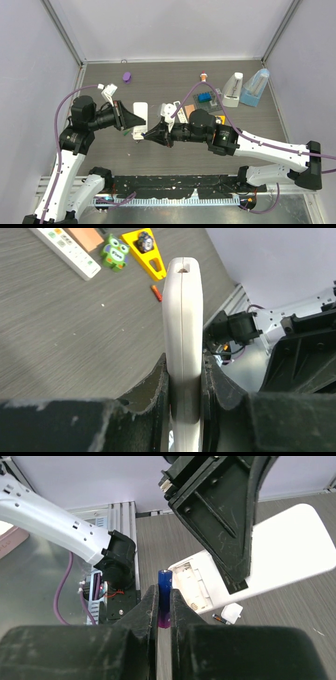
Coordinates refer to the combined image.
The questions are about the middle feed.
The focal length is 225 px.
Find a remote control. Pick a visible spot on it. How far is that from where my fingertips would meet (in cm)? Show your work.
Where the fingertips would meet: at (188, 355), depth ≈ 14.9 cm
Remote control: at (183, 333), depth ≈ 9.3 cm
Ahead = object depth - fingertip depth = 9.3 - 14.9 = -5.6 cm
Right of the fingertips ≈ -0.1 cm
Down from the fingertips ≈ -1.6 cm
Total distance = √(ahead² + right² + down²) = √((-5.6)² + (-0.1)² + (-1.6)²) = 5.8 cm
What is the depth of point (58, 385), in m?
0.349
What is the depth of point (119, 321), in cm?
45.5
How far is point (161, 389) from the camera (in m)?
0.085
